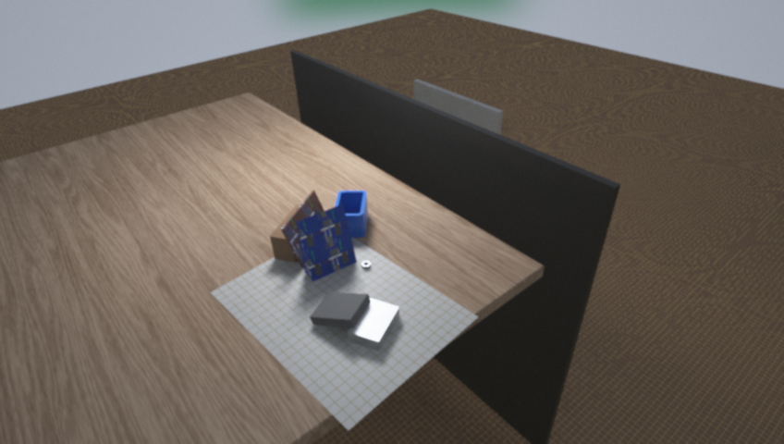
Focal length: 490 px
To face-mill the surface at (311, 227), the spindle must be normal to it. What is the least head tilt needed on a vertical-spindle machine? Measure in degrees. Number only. 74
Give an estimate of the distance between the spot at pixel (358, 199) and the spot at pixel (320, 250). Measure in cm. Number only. 20.5
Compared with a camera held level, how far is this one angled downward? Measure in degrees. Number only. 36
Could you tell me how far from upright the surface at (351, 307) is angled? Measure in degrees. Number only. 74
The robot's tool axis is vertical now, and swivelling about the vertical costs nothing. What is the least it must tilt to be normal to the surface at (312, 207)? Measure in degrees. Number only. 71
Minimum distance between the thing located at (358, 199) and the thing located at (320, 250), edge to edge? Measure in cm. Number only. 5.1
